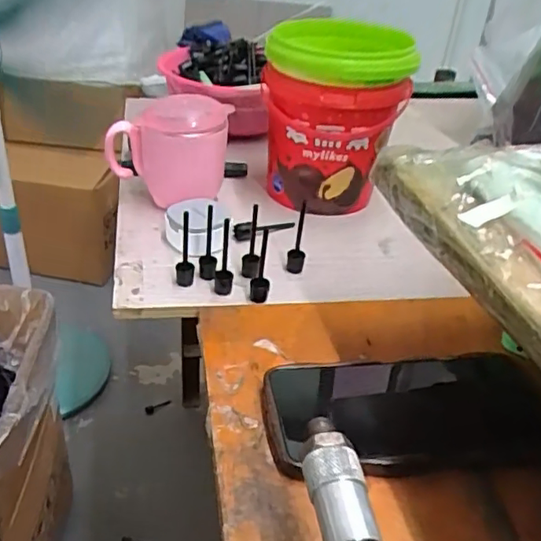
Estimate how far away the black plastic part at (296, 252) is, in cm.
48.3
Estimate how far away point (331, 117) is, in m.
0.508
